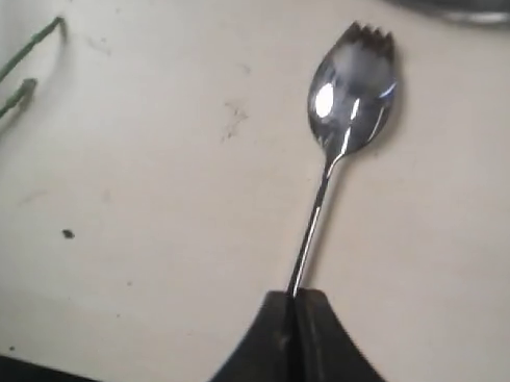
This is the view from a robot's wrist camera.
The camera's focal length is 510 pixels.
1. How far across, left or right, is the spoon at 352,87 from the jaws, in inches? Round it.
I'd say 1 in right.
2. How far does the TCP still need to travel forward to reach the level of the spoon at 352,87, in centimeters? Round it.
I'd say 14 cm.
